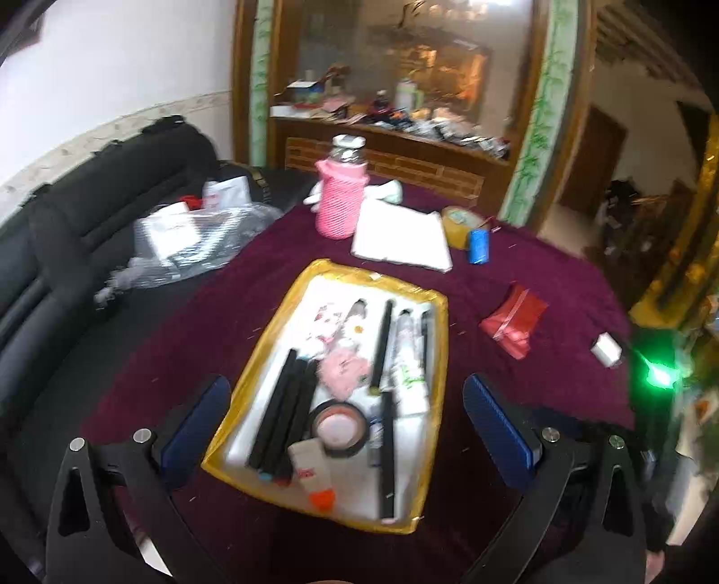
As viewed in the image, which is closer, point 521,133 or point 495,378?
point 495,378

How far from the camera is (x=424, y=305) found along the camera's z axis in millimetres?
370

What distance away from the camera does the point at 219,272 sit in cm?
40.6

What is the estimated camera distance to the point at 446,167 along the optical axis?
1.098m

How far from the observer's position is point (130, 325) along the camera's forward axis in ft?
2.225

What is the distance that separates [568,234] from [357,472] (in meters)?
3.904

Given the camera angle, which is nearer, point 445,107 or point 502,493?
point 502,493

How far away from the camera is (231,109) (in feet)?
3.981

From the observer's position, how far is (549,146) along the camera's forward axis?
954 mm

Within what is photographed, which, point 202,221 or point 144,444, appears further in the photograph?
point 202,221

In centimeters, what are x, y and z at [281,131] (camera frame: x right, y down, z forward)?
(-34.0, -85.7, 123.9)

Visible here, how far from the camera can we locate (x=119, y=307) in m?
0.713

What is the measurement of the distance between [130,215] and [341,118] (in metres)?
1.021

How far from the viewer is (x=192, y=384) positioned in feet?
0.884

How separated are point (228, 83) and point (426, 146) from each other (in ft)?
4.394

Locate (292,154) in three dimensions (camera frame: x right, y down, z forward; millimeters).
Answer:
(-285, -747, 1314)

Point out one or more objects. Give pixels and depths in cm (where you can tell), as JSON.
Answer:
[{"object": "yellow-rimmed white tray", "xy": [438, 315], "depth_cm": 34.7}, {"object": "round tape roll", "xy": [339, 427], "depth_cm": 25.7}, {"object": "black sofa", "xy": [68, 252]}]

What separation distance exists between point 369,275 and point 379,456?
0.228 meters
